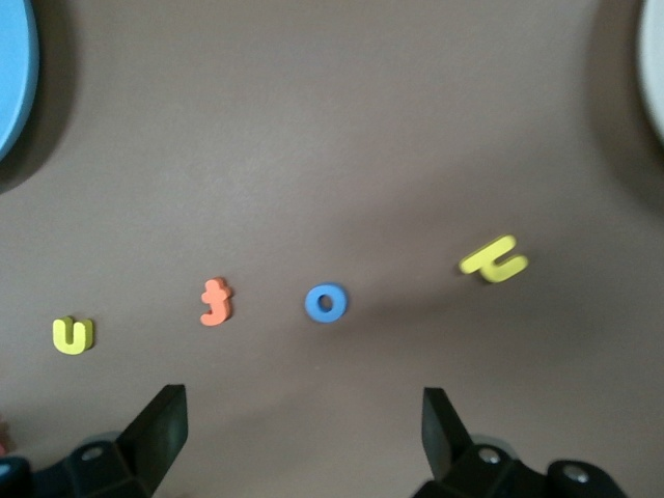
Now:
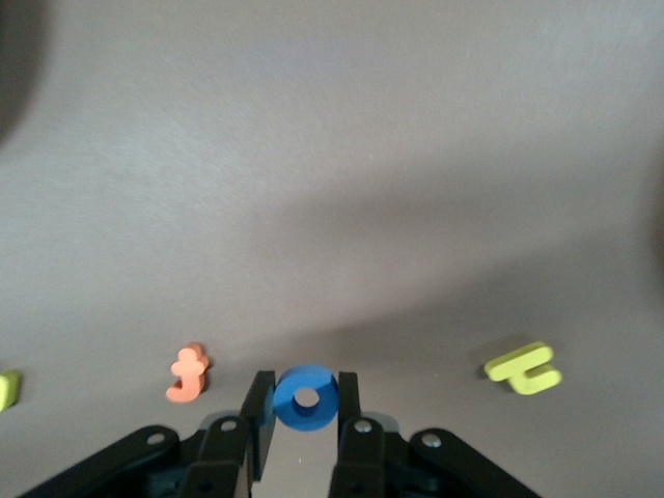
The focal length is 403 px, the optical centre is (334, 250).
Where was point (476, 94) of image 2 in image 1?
[408, 34]
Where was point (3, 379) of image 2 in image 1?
[81, 325]
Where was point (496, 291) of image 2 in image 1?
[456, 195]
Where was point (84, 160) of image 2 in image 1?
[116, 145]
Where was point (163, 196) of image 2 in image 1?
[177, 162]
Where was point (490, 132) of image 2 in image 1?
[425, 62]
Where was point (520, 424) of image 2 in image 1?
[501, 311]
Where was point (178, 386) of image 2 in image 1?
[209, 312]
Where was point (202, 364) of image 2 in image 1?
[225, 292]
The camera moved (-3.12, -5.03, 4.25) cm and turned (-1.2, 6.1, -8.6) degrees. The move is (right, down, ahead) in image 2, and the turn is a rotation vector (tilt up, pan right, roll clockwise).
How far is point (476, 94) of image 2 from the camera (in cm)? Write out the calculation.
In image 1: (408, 34)
Lens distortion: small
Without the rotation = (408, 34) rotated by (1.2, -6.1, 8.6) degrees = (397, 37)
Parallax in x = 397 - 476 = -79 px
Pixels from centre = 397 - 334 = 63 px
Depth = (focal length · move right - pixels from centre · move ahead) / parallax = (403 · (-3.12) - 63 · 4.25) / (-79) = (-1257.36 - 267.75) / (-79) = -1525.11 / (-79) = 19.3 cm
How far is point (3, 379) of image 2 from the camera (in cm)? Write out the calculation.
In image 1: (81, 325)
Lens distortion: small
Without the rotation = (81, 325) rotated by (1.2, -6.1, 8.6) degrees = (9, 277)
Parallax in y = 277 - 379 = -102 px
Pixels from centre = 277 - 250 = 27 px
Depth = (focal length · move down - pixels from centre · move ahead) / parallax = (403 · (-5.03) - 27 · 4.25) / (-102) = (-2027.09 - 114.75) / (-102) = -2141.84 / (-102) = 21.0 cm
